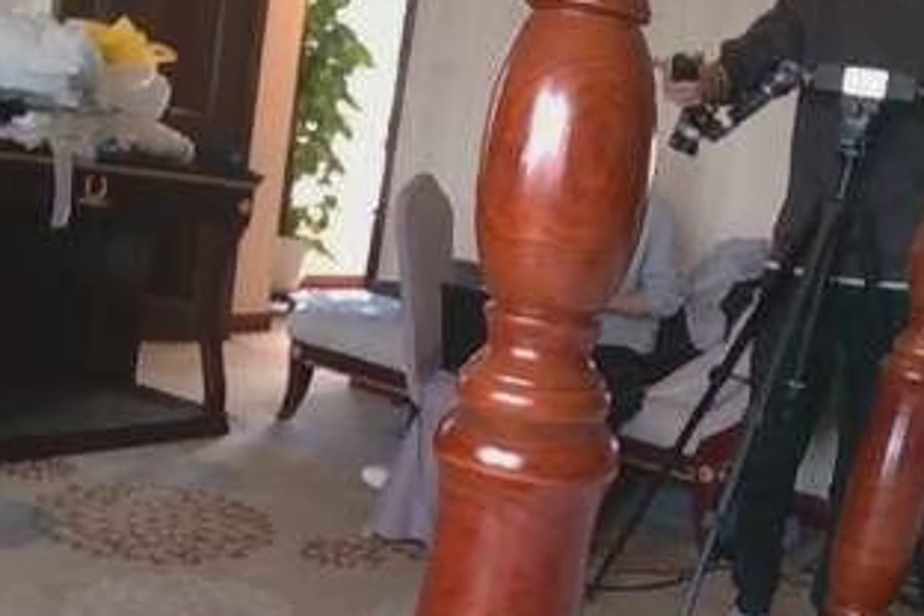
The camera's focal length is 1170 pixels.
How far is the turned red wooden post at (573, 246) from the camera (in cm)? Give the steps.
Physical span ≈ 6.9 cm
Edge pixels: (478, 231), (630, 255)
Apparent span = √((630 - 478)² + (255 - 231)²) = 154 px
Depth = focal length · physical span / apparent span = 1170 · 6.9 / 154 = 52.4 cm
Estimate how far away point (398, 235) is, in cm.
286.0
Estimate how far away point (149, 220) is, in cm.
323.6
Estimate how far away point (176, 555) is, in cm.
257.5
